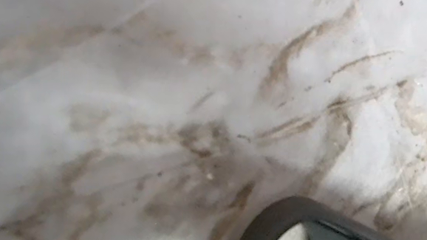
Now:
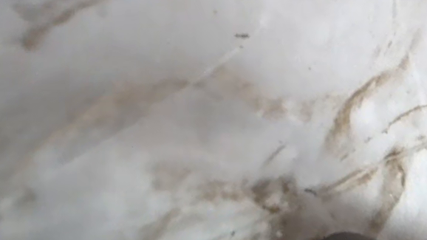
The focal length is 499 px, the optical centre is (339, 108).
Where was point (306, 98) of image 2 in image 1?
[237, 46]
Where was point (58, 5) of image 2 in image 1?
out of view
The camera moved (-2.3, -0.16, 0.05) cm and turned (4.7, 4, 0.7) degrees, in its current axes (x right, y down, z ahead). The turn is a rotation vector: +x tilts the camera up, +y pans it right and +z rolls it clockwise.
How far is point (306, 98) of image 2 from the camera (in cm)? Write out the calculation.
In image 1: (237, 46)
Lens distortion: small, but non-square pixels can throw off triangulation
Depth by eye ≈ 10.8 cm
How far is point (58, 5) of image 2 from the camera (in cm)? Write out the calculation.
In image 1: out of view, so can't triangulate
Depth by eye ≈ 7.6 cm
